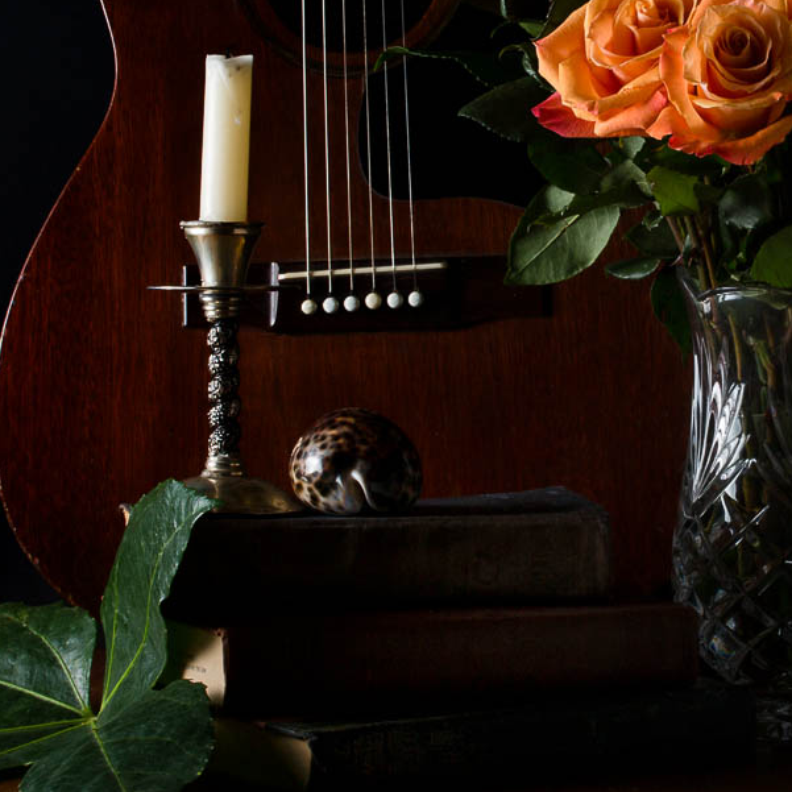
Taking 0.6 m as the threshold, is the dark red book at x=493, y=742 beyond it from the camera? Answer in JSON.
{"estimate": true}
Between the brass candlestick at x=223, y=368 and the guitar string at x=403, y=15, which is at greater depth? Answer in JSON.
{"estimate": "guitar string"}
